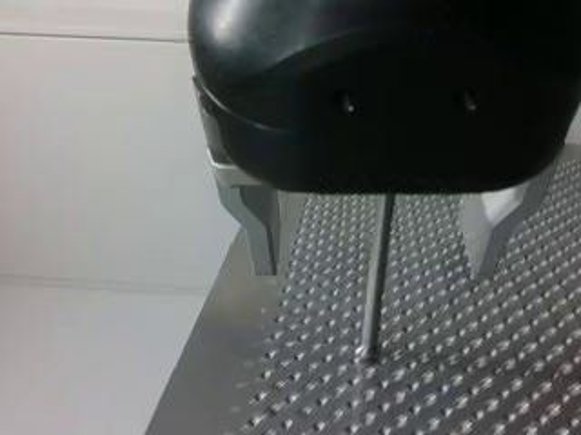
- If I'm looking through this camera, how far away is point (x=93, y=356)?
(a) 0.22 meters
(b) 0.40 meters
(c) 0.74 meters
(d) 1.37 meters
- (d)
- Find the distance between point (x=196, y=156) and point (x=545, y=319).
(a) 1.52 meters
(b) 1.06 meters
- (b)
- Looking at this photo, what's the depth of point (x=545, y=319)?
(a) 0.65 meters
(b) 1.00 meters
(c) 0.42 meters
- (c)
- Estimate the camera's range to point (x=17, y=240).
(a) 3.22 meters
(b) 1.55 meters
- (b)
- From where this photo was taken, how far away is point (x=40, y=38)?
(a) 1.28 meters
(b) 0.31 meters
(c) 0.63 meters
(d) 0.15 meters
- (a)
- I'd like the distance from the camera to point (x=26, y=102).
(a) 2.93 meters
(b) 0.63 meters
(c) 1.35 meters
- (c)
